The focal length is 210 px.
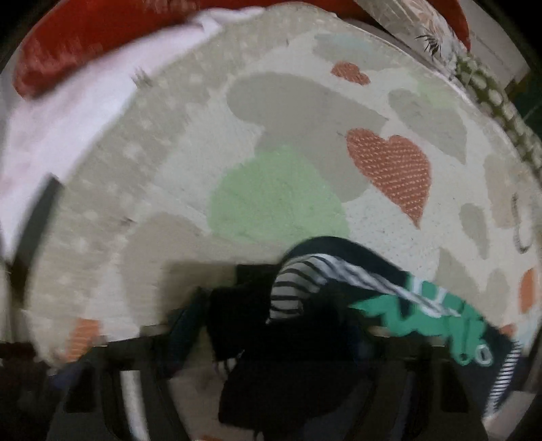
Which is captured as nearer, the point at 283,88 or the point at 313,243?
the point at 313,243

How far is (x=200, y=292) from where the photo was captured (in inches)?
4.24

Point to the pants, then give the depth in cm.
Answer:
(339, 305), 9.7 cm

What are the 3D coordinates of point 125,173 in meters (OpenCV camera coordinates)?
(-0.106, -0.045, 0.125)

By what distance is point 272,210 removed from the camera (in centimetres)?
12.2

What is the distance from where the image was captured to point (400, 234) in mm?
121

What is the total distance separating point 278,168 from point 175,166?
0.07m

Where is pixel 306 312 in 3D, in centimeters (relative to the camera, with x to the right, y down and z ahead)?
(2.2, 4.3, 10.7)

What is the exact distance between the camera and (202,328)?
10.1cm

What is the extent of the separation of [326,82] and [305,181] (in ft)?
0.38

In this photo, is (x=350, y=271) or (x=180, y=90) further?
(x=180, y=90)

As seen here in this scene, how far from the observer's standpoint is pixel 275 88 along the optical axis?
147 mm

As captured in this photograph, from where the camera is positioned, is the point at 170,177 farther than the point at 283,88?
No

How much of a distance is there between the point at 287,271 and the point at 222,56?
21.7cm

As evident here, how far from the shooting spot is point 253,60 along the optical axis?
15.5 cm

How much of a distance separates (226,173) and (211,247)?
0.05 metres

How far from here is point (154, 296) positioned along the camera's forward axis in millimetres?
108

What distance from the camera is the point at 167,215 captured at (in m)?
0.12
